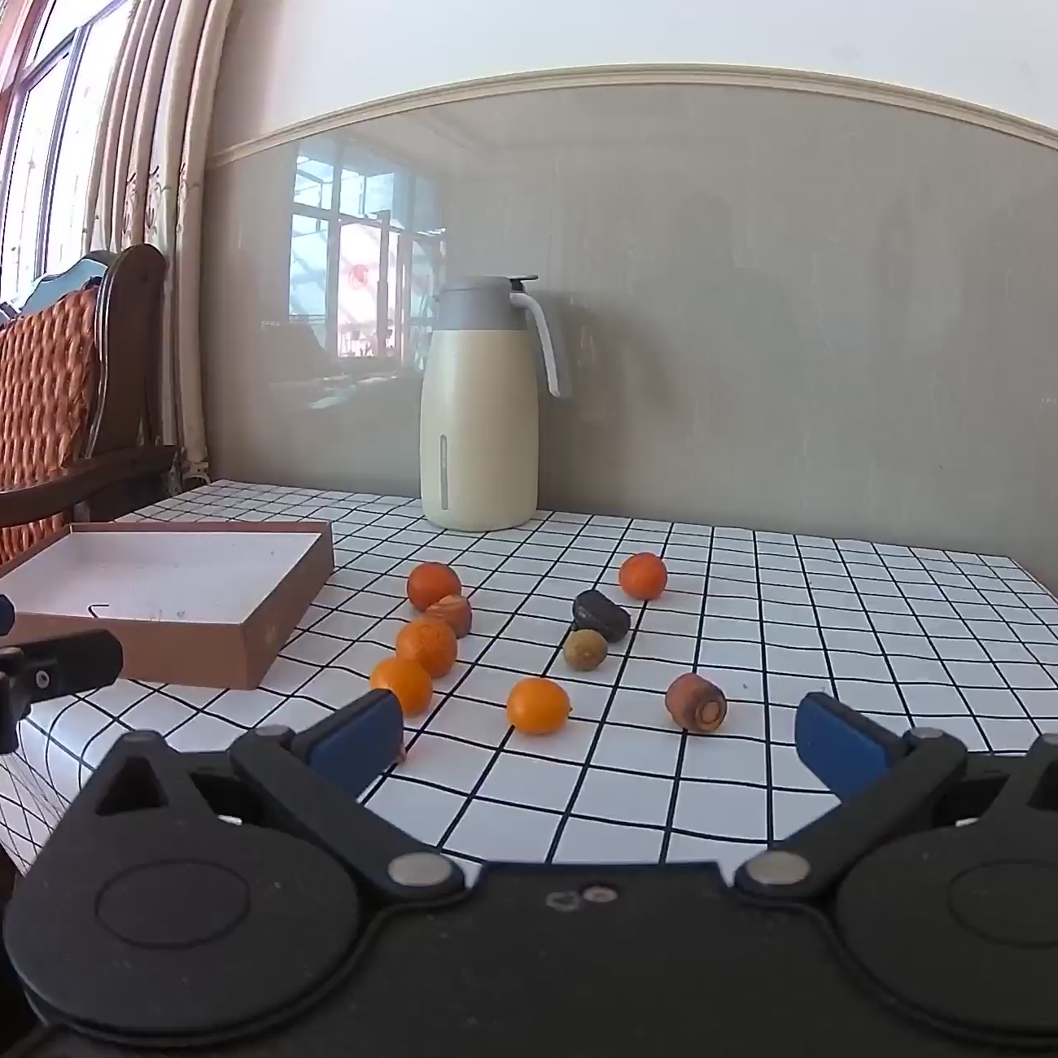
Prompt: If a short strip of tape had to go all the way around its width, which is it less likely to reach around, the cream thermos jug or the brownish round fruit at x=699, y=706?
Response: the cream thermos jug

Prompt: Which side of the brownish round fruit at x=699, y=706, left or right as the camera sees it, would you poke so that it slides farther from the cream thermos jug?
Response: left

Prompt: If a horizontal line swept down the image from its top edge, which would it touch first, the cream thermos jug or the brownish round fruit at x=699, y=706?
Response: the cream thermos jug

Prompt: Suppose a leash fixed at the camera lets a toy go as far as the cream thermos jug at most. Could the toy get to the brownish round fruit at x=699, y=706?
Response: yes

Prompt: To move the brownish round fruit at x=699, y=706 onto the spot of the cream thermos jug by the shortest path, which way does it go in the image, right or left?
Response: left

